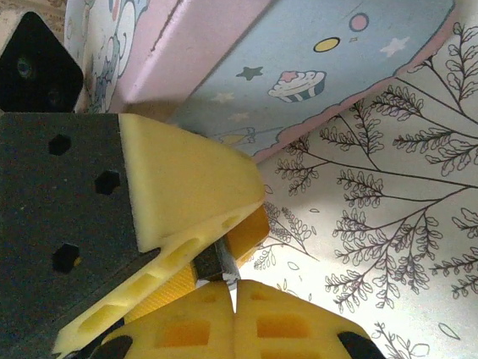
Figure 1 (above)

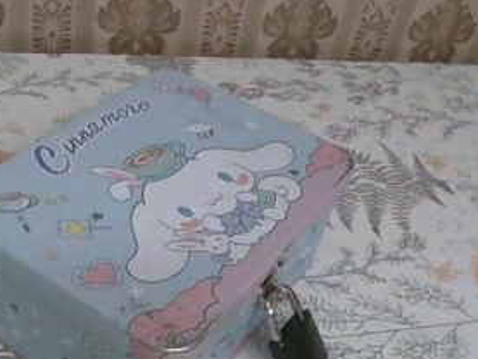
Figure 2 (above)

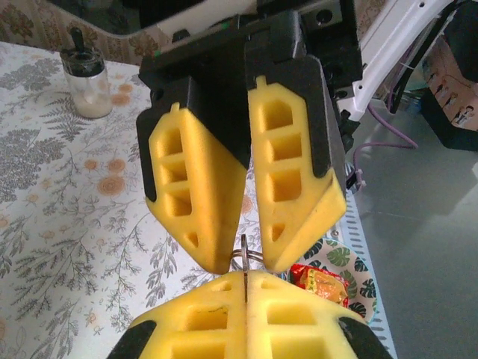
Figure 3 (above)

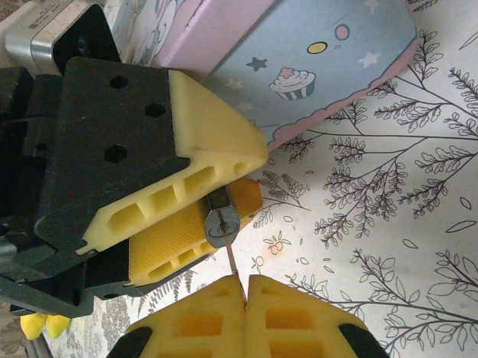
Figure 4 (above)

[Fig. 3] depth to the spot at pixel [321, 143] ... 89 millimeters
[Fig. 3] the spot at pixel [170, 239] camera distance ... 410 millimeters
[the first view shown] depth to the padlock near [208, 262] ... 92 millimeters
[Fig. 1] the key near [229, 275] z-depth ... 96 millimeters
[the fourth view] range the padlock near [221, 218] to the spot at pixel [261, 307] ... 40 millimeters
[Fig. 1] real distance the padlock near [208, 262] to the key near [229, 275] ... 8 millimeters
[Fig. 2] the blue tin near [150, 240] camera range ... 288 millimeters
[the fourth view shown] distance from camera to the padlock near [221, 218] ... 105 millimeters
